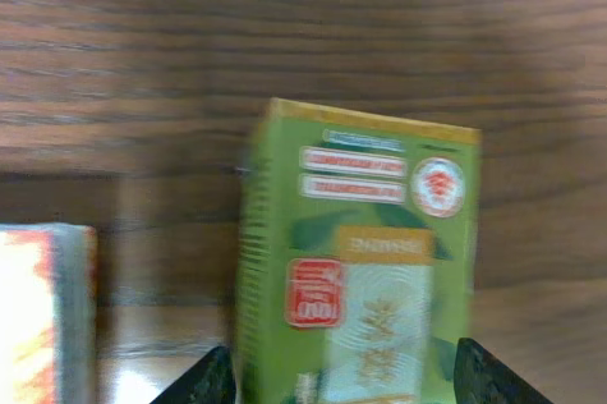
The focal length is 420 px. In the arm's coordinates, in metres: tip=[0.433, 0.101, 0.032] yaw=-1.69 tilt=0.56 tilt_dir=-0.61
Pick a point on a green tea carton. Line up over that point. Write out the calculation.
Green tea carton: at (358, 228)
Going straight down, the gripper lands at: (335, 380)
Gap right in the picture ≈ 0.005 m
Gap up in the picture ≈ 0.035 m
Picture right, in the arm's axes = (cos(yaw), sin(yaw)) = (cos(-1.69), sin(-1.69)) = (-0.119, -0.993)
Picture up, in the arm's axes = (-sin(yaw), cos(yaw)) = (0.993, -0.119)
Move = gap right × picture right + gap up × picture up = 0.005 × (-0.119, -0.993) + 0.035 × (0.993, -0.119) = (0.034, -0.009) m
Goal = tip + move = (0.433, 0.101) + (0.034, -0.009) = (0.467, 0.092) m
Distance to move = √(0.034² + (-0.009)²) = 0.035 m
Lined up already (within 0.02 m)? 0.035 ≥ 0.02, so no
